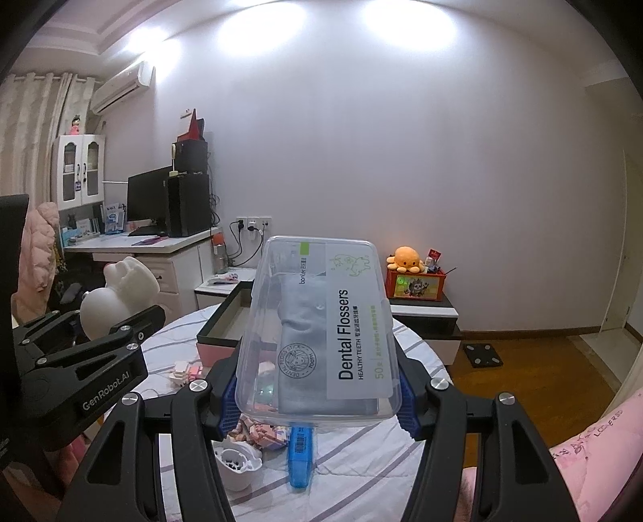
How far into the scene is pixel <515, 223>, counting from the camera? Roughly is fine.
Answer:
About 123 centimetres from the camera.
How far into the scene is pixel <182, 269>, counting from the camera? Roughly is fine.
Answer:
About 119 centimetres from the camera.
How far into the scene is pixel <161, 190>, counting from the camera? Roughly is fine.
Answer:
About 137 centimetres from the camera.
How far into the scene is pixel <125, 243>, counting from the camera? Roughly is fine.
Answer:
About 119 centimetres from the camera.
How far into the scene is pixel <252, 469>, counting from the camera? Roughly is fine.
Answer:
About 18 centimetres from the camera.
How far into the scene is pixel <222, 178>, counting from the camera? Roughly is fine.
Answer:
About 145 centimetres from the camera.
